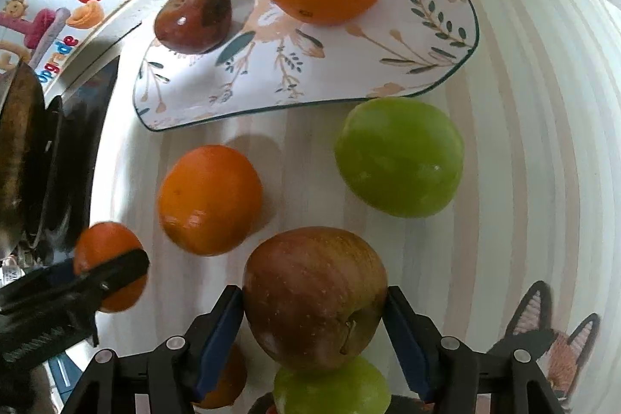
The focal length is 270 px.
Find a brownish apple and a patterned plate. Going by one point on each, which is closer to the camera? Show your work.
Brownish apple: pixel (314, 283), depth ≈ 8.7 cm
Patterned plate: pixel (419, 33), depth ≈ 13.1 cm
Comparison: 8.7 < 13.1
Closer to the camera: brownish apple
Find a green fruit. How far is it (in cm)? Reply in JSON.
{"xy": [398, 147], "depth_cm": 9.8}
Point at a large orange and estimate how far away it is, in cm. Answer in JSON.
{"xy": [209, 196], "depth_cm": 12.4}
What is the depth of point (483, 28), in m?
0.124
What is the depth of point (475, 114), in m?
0.130
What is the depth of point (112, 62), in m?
0.252
